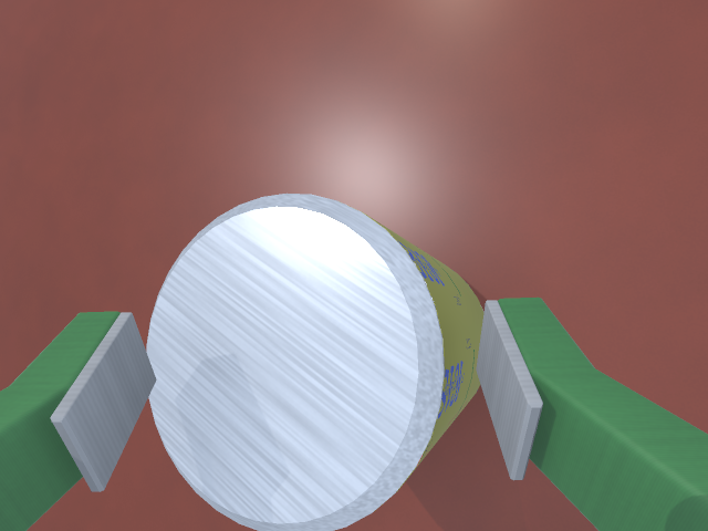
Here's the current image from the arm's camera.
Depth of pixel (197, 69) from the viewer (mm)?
260 millimeters, roughly.
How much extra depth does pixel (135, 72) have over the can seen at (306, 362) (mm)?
Around 181 millimeters deeper.
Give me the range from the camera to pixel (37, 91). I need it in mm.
It's roughly 307 millimeters from the lens.
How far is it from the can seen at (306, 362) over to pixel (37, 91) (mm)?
The distance is about 319 millimeters.
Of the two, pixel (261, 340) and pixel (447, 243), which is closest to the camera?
Pixel (261, 340) is the nearer one.
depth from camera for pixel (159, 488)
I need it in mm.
That's 238 millimeters.
